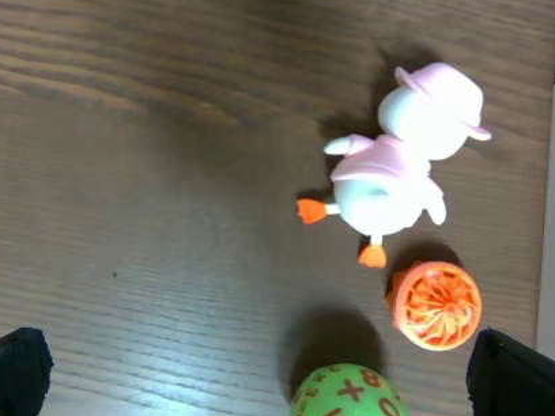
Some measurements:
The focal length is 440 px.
On the wrist camera, does the arm need to shift up or down to be pointed dead at the green ball?
The answer is down.
In the left-right direction, how far is the green ball from the fingers?
For the green ball: 2.0 inches right.
lateral offset of the small orange wheel from the gripper fingers?
Approximately 4.2 inches right.
